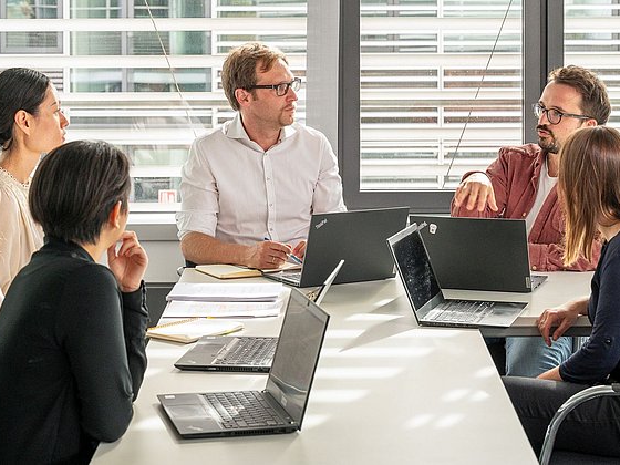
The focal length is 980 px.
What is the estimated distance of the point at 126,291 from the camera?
201 cm

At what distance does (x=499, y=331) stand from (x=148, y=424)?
1178 mm

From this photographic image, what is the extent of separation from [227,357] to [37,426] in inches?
23.4

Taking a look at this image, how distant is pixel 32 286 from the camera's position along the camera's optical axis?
1.68m

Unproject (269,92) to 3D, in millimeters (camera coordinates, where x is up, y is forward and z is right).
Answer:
(558, 3898, -161)

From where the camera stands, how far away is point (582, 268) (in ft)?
11.2

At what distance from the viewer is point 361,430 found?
1707 mm

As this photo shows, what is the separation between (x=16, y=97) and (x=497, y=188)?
183 centimetres

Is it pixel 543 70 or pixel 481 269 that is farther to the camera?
pixel 543 70

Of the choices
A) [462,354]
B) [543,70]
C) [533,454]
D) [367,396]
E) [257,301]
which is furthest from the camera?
[543,70]

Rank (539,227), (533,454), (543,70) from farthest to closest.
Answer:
(543,70), (539,227), (533,454)

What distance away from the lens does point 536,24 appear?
453 cm

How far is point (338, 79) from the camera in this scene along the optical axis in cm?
450

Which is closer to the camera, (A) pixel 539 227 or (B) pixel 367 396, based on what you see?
(B) pixel 367 396

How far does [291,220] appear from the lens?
393cm

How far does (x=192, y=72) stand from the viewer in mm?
4548

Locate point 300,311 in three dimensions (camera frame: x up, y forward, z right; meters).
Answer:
(-0.15, 1.84, -0.02)

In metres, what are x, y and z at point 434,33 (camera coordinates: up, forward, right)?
(0.92, 4.56, 0.58)

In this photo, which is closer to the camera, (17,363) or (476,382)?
(17,363)

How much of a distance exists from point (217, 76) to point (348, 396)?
9.46ft

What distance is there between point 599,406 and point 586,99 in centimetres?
171

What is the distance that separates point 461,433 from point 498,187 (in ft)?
7.33

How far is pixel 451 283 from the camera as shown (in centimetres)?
308
